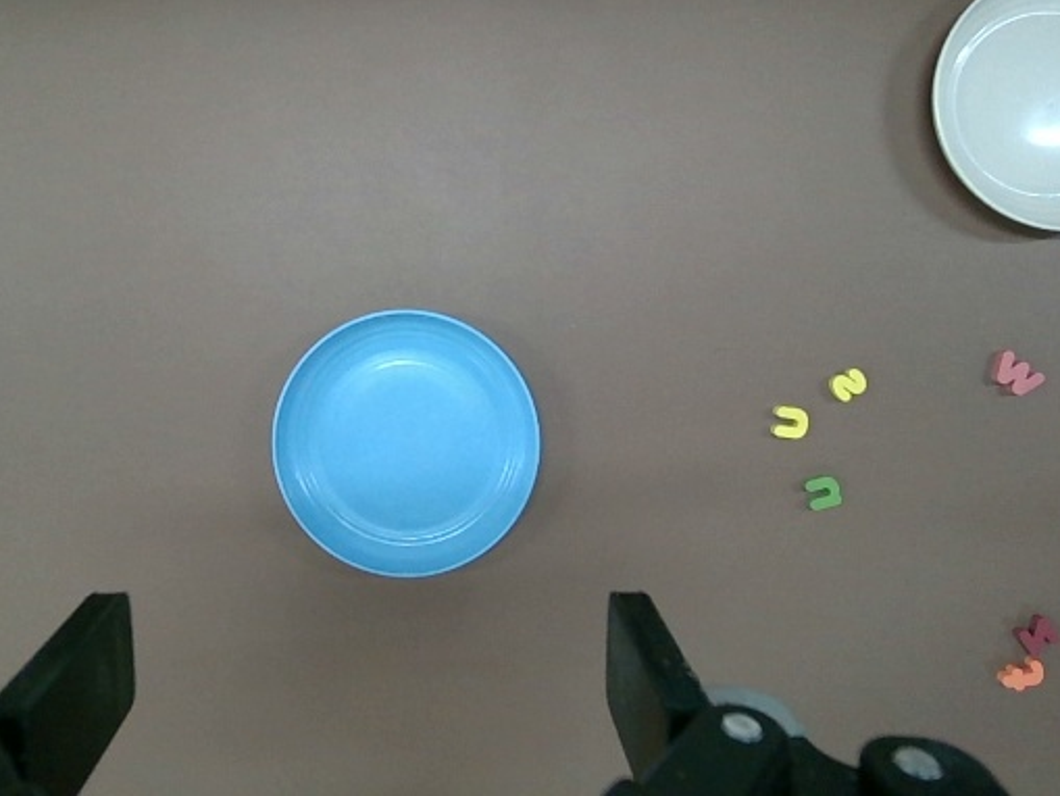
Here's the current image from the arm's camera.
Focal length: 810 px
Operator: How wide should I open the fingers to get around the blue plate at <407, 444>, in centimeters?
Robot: 19.8 cm, roughly.
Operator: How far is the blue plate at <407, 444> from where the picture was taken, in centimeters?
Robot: Depth: 61.1 cm.
